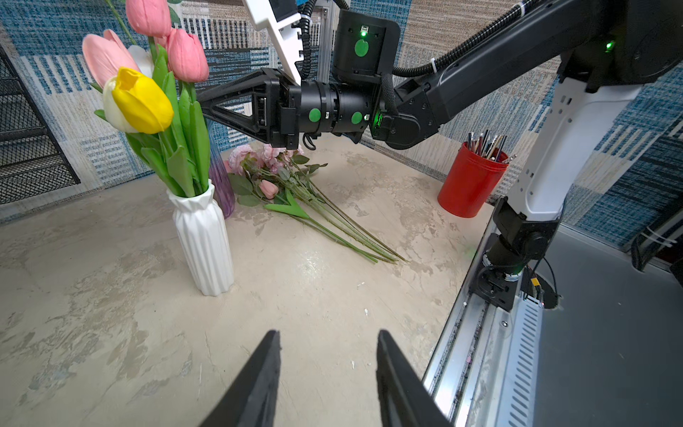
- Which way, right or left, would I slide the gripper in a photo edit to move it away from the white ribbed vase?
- right
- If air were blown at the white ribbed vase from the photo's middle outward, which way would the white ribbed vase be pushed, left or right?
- left
